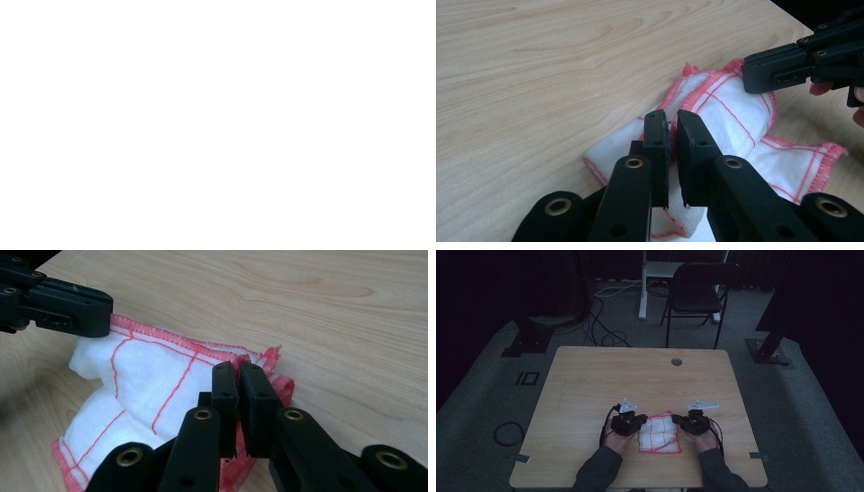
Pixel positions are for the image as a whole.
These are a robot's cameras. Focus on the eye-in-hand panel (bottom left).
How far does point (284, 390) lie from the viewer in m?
0.122

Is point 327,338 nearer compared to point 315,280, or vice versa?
point 327,338

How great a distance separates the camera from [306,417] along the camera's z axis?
69mm

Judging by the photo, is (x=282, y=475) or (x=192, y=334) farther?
(x=192, y=334)

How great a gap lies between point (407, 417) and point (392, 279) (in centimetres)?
11.7

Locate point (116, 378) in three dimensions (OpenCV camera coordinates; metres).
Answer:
(-0.066, 0.005, 0.148)

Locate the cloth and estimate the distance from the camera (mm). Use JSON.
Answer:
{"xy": [146, 375], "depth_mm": 132}

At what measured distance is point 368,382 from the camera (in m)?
0.136

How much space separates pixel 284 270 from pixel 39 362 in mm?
283

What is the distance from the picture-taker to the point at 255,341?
178mm

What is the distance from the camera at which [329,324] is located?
0.167 metres

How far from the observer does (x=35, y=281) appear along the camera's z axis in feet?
0.418

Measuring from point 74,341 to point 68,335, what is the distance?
0.070 ft

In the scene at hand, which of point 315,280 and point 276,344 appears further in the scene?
point 315,280

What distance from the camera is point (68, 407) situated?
0.642 feet

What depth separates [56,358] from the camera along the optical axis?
24.2 centimetres

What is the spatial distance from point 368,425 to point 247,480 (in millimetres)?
75

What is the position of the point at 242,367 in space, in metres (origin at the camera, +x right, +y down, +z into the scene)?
(0.013, -0.001, 0.097)
